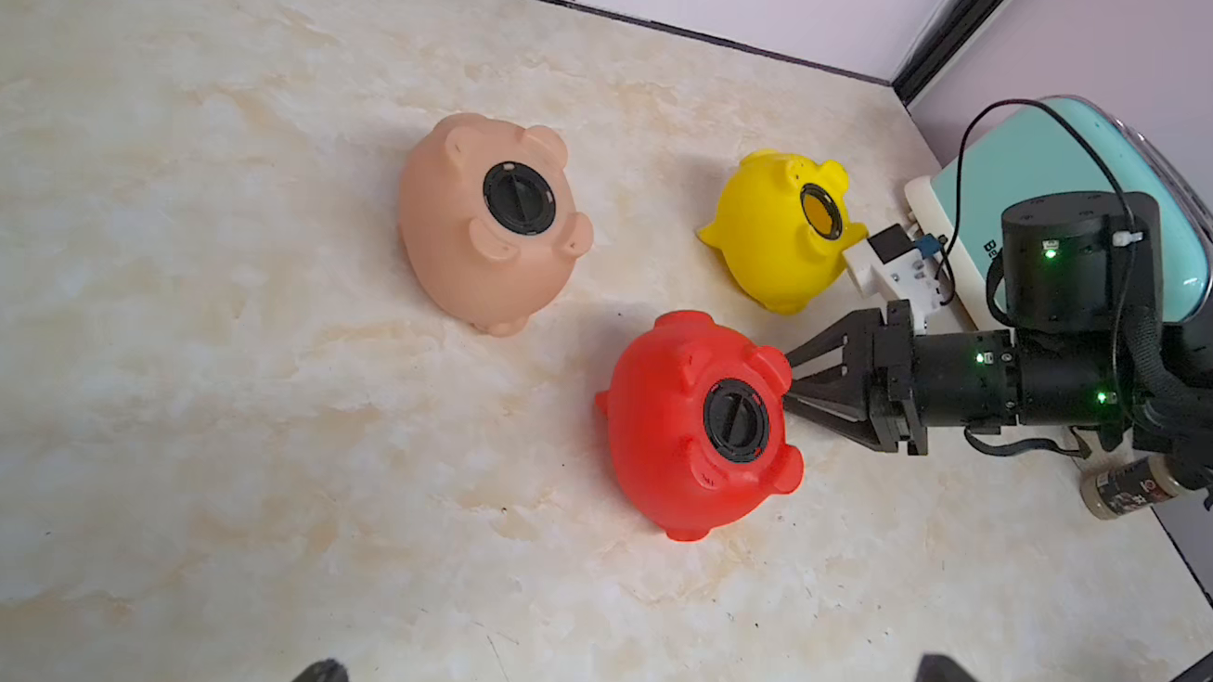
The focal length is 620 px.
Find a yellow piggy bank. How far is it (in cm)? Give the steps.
Position in the image: (781, 230)
Endpoints: (726, 182), (845, 266)
Size in pixels = sqrt((845 - 726)**2 + (266 - 182)**2) = 146 px
True size ~ 10.9 cm
Depth = focal length * true size / size in pixels = 620 * 10.9 / 146 = 46.3 cm
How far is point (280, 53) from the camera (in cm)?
45.1
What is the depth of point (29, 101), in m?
0.359
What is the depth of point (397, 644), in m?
0.303
